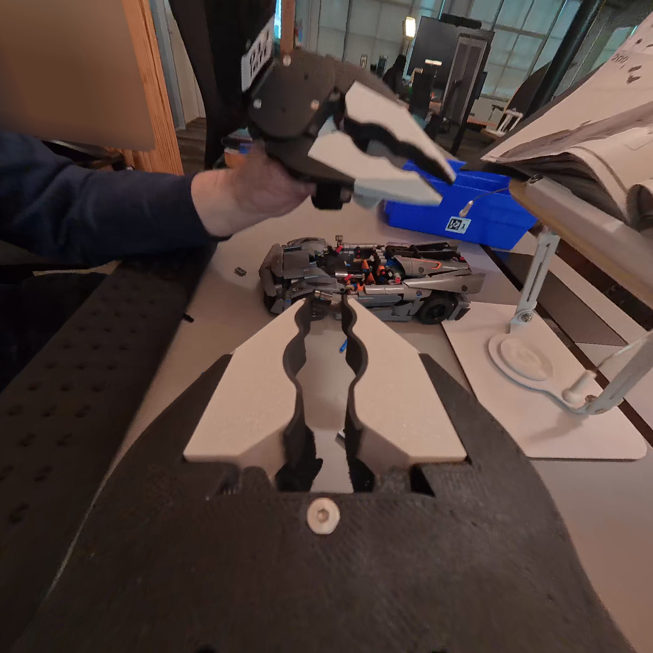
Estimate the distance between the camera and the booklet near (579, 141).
9.2 inches

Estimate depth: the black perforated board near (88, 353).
9.6 inches

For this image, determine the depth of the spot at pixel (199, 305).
13.3 inches

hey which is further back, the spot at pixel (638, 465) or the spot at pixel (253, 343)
the spot at pixel (638, 465)

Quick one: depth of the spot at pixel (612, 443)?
10.8 inches

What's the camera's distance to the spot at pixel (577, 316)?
17.1 inches

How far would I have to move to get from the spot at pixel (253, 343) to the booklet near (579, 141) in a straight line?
12.7 inches

